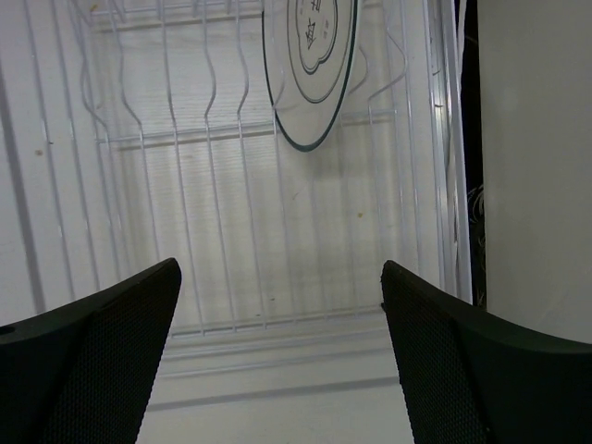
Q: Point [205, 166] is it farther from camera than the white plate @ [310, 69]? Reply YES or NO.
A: YES
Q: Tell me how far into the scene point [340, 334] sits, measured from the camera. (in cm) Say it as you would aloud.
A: thirty-eight centimetres
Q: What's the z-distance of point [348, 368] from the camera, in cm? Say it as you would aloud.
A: thirty-eight centimetres
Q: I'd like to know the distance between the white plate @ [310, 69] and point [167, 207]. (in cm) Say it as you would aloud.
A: nineteen centimetres
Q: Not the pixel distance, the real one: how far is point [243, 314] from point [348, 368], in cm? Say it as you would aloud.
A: twelve centimetres
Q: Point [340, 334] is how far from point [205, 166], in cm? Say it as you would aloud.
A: twenty-two centimetres
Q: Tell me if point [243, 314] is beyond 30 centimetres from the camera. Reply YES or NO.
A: YES
